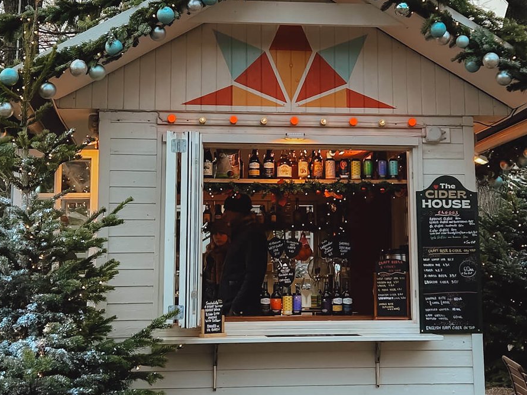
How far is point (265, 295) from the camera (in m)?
7.28
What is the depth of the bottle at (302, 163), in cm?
718.0
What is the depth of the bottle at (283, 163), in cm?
716.0
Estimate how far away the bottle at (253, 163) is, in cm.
714.1
